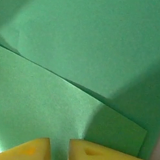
how far the spot at (23, 26) from the paper seen at (114, 6)
(A) 7.5 cm
(B) 15.5 cm
(C) 3.7 cm
(D) 31.7 cm

C

Kindly provide the distance between the spot at (29, 129) and the spot at (30, 159).
(A) 3.1 cm
(B) 5.7 cm

A

Depth of the spot at (29, 129) from the viewer?
(A) 10.5 cm
(B) 5.9 cm

A

which one closer to camera, the spot at (154, 17) or the spot at (23, 26)?
(A) the spot at (154, 17)
(B) the spot at (23, 26)

A

